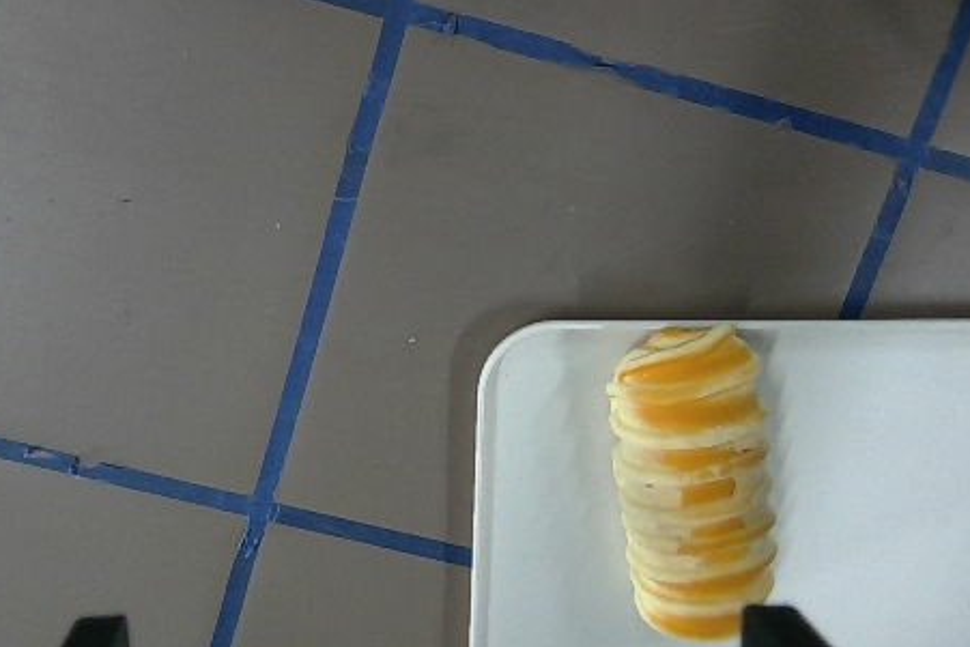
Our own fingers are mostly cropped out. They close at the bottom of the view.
To be in line with the plate at <902, 458>, the fingertips should slide 244mm right.
The along-axis distance from the fingertips to the plate at <902, 458> works out to 304mm.
